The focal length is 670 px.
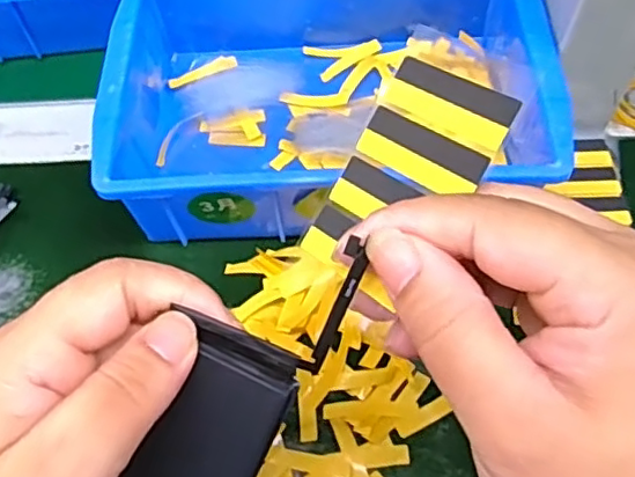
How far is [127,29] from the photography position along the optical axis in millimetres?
309

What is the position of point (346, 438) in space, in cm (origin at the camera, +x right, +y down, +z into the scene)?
(1.1, 7.7, 28.2)

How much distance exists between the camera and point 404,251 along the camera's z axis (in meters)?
0.169

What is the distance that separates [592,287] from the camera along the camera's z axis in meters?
0.149

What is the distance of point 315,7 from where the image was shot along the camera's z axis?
368 mm

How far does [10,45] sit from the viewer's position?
0.380 meters

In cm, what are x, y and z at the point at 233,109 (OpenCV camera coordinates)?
(-4.6, -7.1, 35.6)

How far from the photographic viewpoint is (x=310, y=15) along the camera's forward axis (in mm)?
371

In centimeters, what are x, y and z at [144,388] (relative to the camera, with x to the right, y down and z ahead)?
(-4.4, 3.6, 17.4)

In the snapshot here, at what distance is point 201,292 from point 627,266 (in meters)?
0.110

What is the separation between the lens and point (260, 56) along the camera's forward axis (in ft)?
1.207

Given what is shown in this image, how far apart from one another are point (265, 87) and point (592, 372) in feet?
0.832

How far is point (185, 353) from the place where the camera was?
187mm

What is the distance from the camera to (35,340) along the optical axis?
17.1cm

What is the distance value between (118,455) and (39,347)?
0.033m
